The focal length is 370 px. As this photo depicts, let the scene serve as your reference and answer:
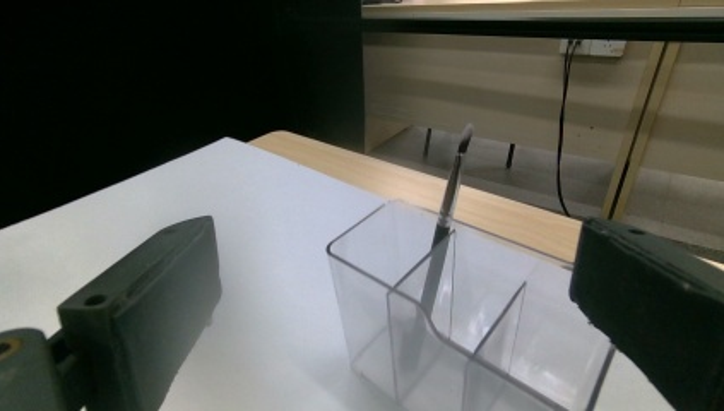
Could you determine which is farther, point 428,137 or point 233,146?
point 428,137

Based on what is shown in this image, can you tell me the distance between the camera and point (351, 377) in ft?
0.791

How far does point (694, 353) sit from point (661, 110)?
138.3 cm

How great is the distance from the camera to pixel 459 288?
0.705ft

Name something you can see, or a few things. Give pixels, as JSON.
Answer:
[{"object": "clear plastic divided organizer", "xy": [461, 343]}]

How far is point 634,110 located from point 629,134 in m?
0.079

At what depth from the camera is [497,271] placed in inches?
7.61

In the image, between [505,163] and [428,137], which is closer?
[505,163]

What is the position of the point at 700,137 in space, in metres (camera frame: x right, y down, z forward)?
(0.991, -0.198, 1.083)

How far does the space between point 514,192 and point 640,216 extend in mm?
461

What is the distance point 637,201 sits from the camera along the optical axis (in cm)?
147.5

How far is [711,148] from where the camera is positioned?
108.1 centimetres

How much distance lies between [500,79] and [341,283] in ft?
4.435

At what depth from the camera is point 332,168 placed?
0.534 metres

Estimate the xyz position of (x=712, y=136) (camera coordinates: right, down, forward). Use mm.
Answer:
(1007, -199, 1064)

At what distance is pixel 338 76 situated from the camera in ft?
4.388

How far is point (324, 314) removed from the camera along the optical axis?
286 mm
